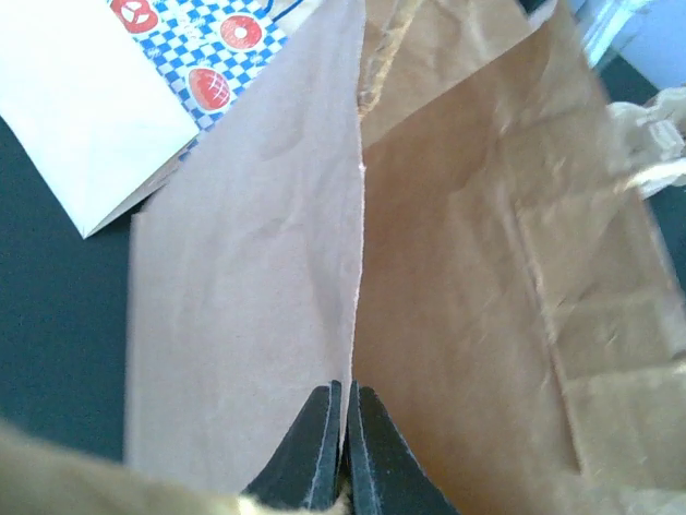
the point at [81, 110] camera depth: 394 millimetres
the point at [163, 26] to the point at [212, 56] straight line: 61 millimetres
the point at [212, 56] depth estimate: 433 millimetres
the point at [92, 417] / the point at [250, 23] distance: 408 millimetres
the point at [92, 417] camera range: 347 millimetres
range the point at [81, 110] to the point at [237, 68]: 152 millimetres
